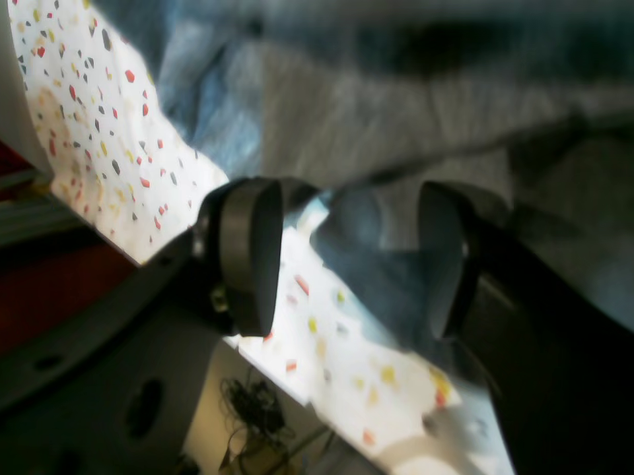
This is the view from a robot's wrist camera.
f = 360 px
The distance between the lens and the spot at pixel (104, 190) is 14.5 inches.
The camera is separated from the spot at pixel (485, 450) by 5.8 inches.
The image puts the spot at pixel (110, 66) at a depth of 10.7 inches.
